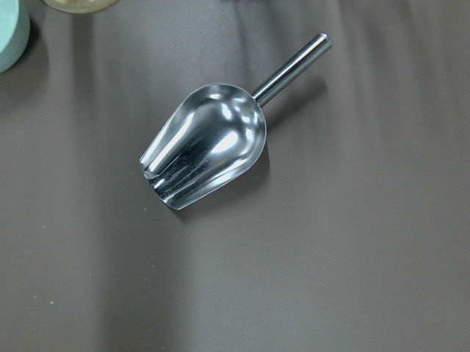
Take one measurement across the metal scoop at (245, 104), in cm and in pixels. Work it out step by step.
Actual span: about 21.1 cm
Edges: (157, 193), (302, 48)
Span in pixels = sqrt((302 - 157)^2 + (193 - 48)^2) = 205 px
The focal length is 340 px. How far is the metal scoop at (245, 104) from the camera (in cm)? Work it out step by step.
Depth = focal length * actual span / span in pixels = 340 * 21.1 / 205 = 35.0 cm
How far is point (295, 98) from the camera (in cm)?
37.9
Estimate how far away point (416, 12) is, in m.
0.39
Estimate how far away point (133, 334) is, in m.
0.36
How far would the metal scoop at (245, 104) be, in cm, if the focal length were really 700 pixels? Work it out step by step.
Depth = focal length * actual span / span in pixels = 700 * 21.1 / 205 = 72.0 cm
